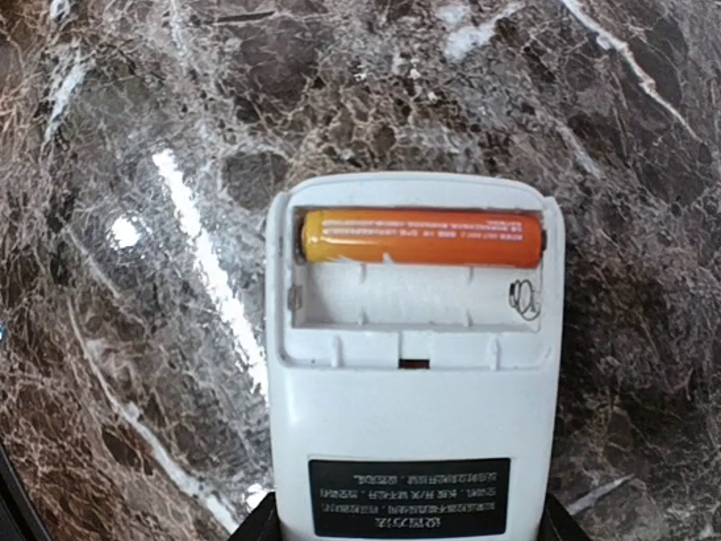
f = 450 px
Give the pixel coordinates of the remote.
(411, 420)
